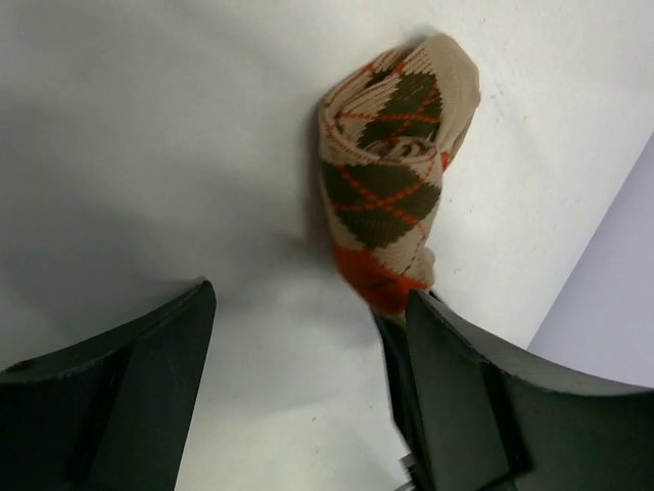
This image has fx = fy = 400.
Q: Forward gap along the gripper's pointing direction between gripper tips and the argyle sock @ column 395, row 120, in cm? No need to be exact.
A: 5 cm
Q: The argyle sock @ column 395, row 120 — left of the gripper or not? Yes or no?
A: No
